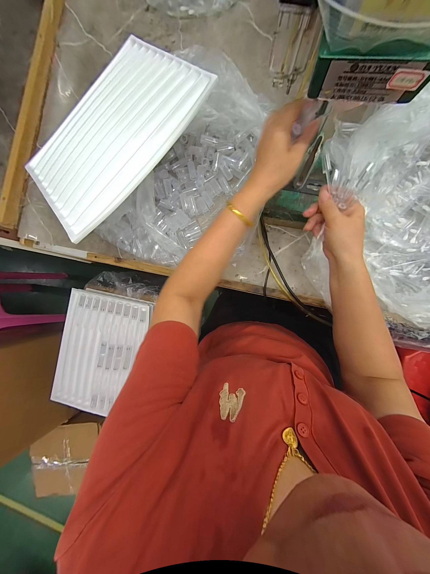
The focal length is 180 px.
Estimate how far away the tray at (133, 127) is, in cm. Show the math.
Endpoints: (207, 71), (71, 242)
Physical size ≈ 46.2 cm
Apparent size = √((207 − 71)² + (242 − 71)²) = 218 px
Distance from the camera = focal length × physical size / apparent size = 180 × 46.2 / 218 = 38.1 cm
